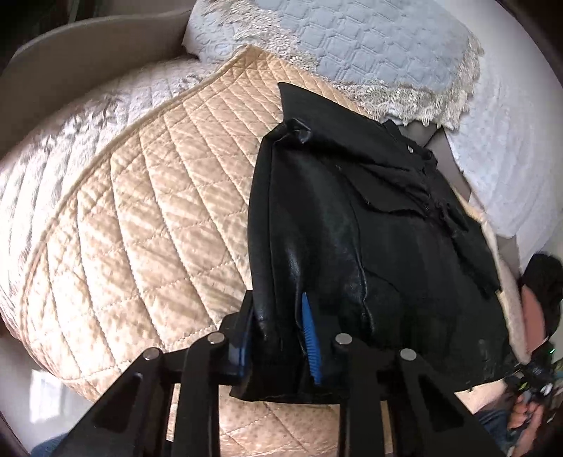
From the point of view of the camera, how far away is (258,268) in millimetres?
106

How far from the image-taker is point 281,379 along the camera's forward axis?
0.275ft

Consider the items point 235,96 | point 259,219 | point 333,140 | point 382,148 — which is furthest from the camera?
point 382,148

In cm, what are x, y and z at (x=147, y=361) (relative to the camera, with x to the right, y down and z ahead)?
(-4.8, 4.4, 5.9)

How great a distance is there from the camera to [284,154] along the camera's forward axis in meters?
0.19

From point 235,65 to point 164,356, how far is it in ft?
1.36

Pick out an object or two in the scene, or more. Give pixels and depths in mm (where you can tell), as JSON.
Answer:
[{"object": "beige quilted cover", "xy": [141, 211], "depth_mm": 118}, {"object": "jacket", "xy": [368, 218], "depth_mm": 191}, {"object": "lace-edged white pillow", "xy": [352, 45]}]

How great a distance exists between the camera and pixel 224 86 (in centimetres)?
26.2

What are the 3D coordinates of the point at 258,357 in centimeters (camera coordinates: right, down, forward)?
(-0.8, 5.0, 8.3)

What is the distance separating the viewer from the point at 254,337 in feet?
0.28

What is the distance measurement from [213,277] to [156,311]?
0.04 m

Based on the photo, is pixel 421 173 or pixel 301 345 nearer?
pixel 301 345

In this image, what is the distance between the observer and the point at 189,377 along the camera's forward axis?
54 millimetres

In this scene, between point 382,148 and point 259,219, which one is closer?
point 259,219

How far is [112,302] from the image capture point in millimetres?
87

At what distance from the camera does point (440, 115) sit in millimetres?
377

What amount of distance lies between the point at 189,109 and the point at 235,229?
0.17 metres

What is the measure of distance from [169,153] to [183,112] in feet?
0.26
